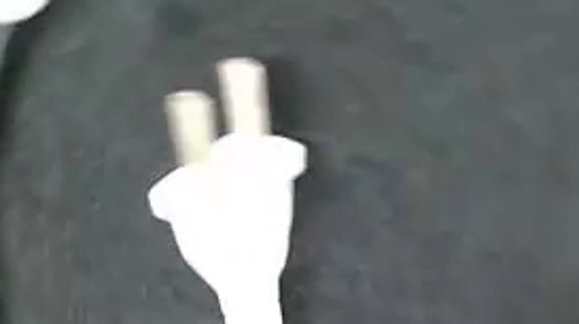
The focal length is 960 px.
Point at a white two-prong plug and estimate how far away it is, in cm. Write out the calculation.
Position in the image: (234, 214)
Opposite edges: (149, 199), (292, 218)
Size in the image = sqrt((292 - 149)^2 + (218 - 199)^2) = 144 px
Physical size ≈ 2.5 cm
Distance = focal length * physical size / size in the image = 960 * 2.5 / 144 = 16.7 cm
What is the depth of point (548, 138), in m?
0.156
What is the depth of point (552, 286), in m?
0.169
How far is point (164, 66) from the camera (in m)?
0.155
